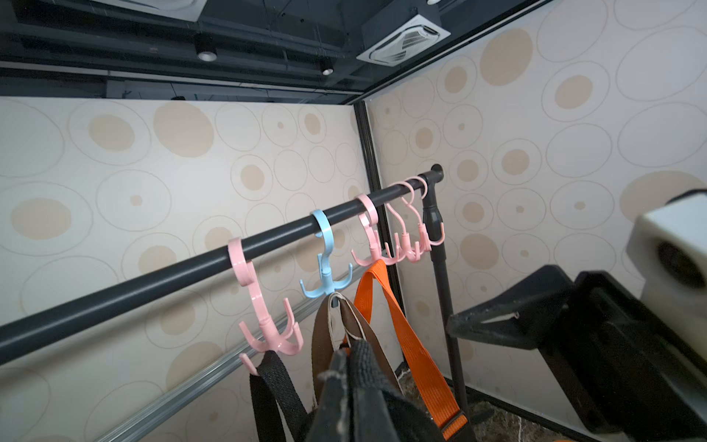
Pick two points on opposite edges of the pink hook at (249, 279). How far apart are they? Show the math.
Real size: about 10.7 cm
Edge pixels: (232, 239), (280, 352)
Size in pixels = sqrt((280 - 232)^2 + (352 - 239)^2) = 123 px
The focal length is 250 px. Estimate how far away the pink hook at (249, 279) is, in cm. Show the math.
Depth = focal length * real size / size in pixels = 250 * 10.7 / 123 = 21.7 cm
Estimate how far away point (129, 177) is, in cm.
43.7
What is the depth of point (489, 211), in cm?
67.7
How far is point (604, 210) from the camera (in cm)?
52.1
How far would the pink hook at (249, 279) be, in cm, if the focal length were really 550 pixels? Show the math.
Depth = focal length * real size / size in pixels = 550 * 10.7 / 123 = 47.8 cm
